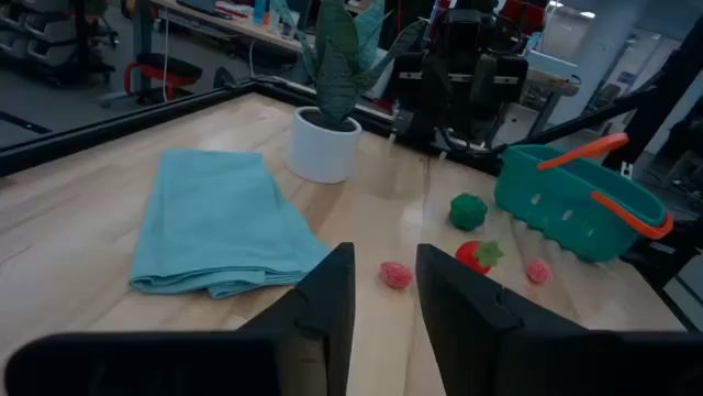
[request] What's the forward offset of the white pot at pixel (321, 158) from the fingertips along the tool axis? Answer in cm. Answer in JSON.
[reply] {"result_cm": 35.8}
[request] Is the light blue cloth at pixel (227, 241) positioned less than 40 cm from the arm's fingertips? Answer in JSON.
[reply] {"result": true}
[request] Is the robot's tool lined up with the white pot at pixel (321, 158), allowing 4 cm of error? Answer in JSON.
[reply] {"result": false}
